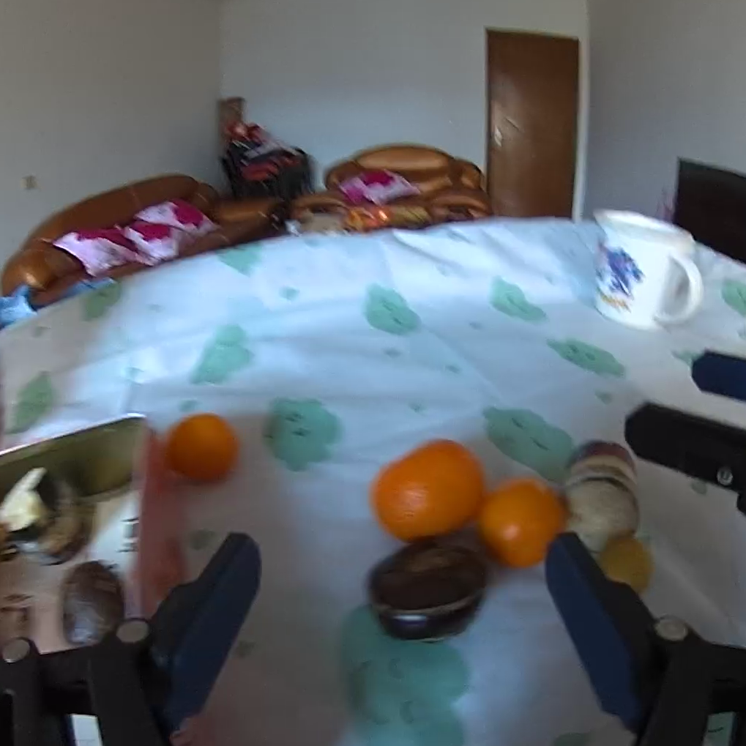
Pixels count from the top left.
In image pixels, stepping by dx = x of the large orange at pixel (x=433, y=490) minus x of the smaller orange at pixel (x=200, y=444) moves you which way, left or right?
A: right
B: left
A
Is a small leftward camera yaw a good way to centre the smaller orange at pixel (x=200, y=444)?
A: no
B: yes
B
